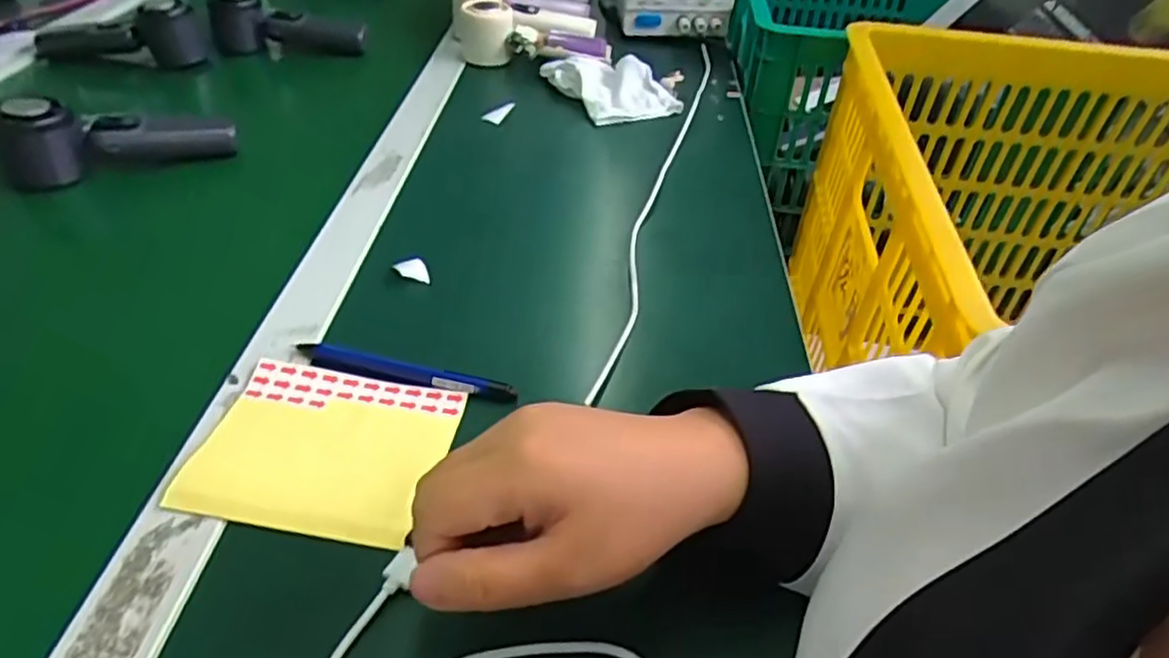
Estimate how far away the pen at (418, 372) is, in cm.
39.7
